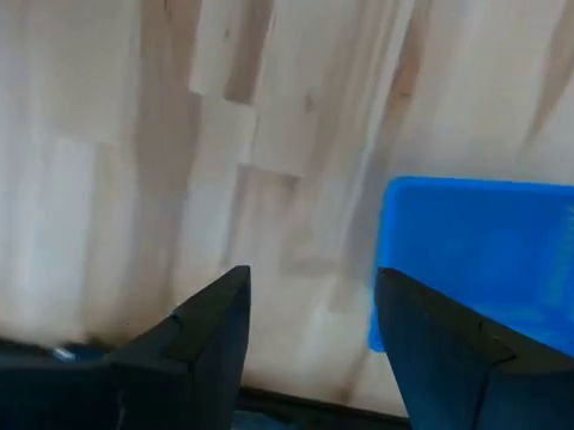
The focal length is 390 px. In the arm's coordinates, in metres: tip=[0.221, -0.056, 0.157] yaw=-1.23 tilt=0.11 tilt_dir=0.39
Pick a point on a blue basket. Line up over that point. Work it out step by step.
Blue basket: at (523, 249)
Spot straight below the gripper: (301, 188)
Offset right in the image ~ 0.169 m
Offset up in the image ~ -0.048 m
Image right, in the arm's axes = (cos(yaw), sin(yaw)) = (cos(-1.23), sin(-1.23)) = (0.334, -0.942)
Image up, in the arm's axes = (-sin(yaw), cos(yaw)) = (0.942, 0.334)
Move = offset right * image right + offset up * image up = 0.169 * (0.334, -0.942) + (-0.048) * (0.942, 0.334) = (0.011, -0.175) m
Goal = tip + move = (0.221, -0.056) + (0.011, -0.175) = (0.232, -0.231) m
Length of the move = sqrt(0.011**2 + (-0.175)**2) = 0.175 m
Lined up to begin with (within 0.02 m)? 0.175 >= 0.02, so no
